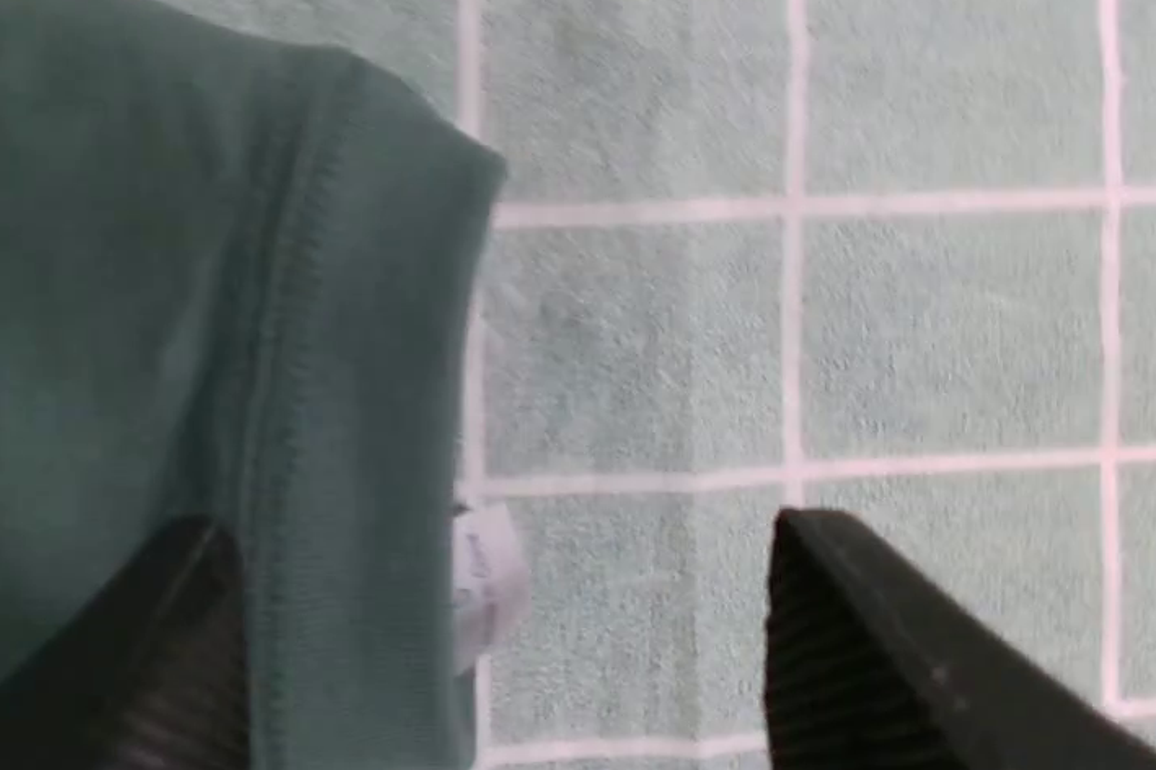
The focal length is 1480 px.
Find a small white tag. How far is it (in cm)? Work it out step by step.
Pixel: (488, 558)
Edges: (490, 506), (493, 645)
Size in pixels = √((493 - 490)² + (645 - 506)²) = 139 px
True size ≈ 1.9 cm
Depth = focal length · true size / size in pixels = 1480 · 1.9 / 139 = 20.2 cm
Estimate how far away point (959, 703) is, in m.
0.084
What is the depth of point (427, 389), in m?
0.191
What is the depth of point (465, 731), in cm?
20.1
